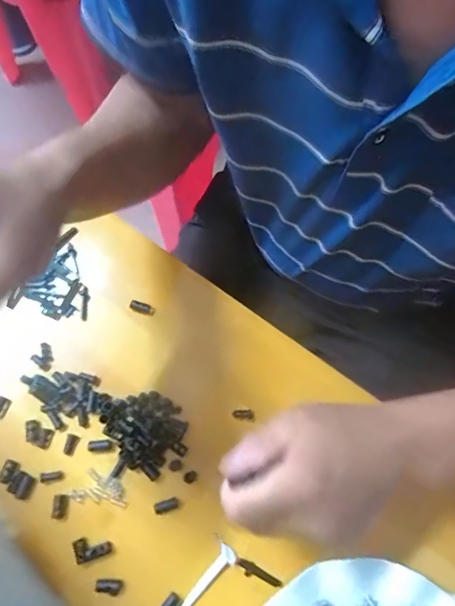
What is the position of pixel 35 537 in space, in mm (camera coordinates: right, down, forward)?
(-155, 190, 344)

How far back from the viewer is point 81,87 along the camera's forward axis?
951mm

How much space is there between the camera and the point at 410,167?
0.259m

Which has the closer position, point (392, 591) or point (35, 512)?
point (392, 591)

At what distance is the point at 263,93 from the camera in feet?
0.865

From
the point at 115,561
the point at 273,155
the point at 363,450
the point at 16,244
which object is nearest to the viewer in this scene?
the point at 16,244

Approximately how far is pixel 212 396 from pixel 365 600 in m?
0.193

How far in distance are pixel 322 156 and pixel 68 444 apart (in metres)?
0.309

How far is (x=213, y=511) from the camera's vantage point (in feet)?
1.137

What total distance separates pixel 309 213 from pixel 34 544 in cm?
34.5

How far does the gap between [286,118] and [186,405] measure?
0.252 metres

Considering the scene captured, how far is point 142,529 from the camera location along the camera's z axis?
13.58 inches

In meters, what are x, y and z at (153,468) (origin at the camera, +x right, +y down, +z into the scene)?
(-0.062, 0.139, 0.358)

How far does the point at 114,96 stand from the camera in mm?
368

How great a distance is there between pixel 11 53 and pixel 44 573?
127.6 centimetres

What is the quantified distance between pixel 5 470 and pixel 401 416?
0.317m

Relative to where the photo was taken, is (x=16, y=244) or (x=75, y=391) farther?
(x=75, y=391)

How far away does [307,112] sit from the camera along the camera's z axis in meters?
0.260

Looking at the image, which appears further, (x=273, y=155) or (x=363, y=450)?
(x=273, y=155)

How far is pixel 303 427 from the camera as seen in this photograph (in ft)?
0.903

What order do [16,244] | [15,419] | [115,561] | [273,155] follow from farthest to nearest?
[15,419]
[115,561]
[273,155]
[16,244]

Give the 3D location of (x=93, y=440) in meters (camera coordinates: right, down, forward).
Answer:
(-0.115, 0.119, 0.368)

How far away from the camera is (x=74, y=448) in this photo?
0.368 m
